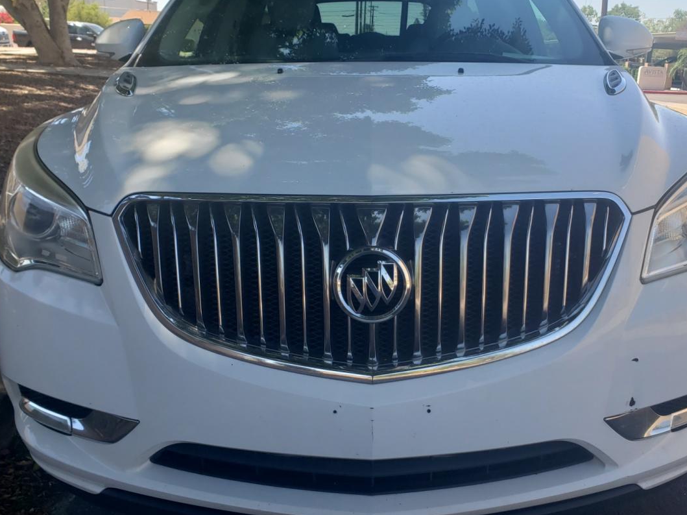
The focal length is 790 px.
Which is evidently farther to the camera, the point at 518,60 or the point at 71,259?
the point at 518,60

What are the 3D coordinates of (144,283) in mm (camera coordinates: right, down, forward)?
(-498, 66, 2001)

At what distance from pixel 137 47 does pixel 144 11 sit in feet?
269

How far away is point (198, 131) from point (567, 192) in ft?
3.39

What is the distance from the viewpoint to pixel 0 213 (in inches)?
94.2

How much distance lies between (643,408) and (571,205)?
1.79 ft

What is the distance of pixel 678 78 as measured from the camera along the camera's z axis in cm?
3836

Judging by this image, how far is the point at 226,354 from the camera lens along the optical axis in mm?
1937

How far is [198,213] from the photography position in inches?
78.4

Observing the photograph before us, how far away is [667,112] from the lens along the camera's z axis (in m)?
2.73

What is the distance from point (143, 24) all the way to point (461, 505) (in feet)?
10.5

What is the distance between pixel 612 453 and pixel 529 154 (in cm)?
79

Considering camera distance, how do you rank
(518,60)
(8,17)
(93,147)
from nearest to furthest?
1. (93,147)
2. (518,60)
3. (8,17)

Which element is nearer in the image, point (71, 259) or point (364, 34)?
point (71, 259)

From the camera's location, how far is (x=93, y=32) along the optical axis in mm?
46980

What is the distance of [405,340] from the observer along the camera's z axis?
1947 mm

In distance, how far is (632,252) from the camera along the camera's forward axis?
6.41ft

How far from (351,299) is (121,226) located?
24.4 inches

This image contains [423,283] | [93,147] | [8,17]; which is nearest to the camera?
[423,283]

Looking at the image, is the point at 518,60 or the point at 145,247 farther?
the point at 518,60

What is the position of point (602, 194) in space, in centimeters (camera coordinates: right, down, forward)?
(65, -16, 195)

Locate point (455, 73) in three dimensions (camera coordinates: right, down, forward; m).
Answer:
(0.40, -0.65, 2.79)

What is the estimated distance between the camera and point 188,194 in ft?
6.52
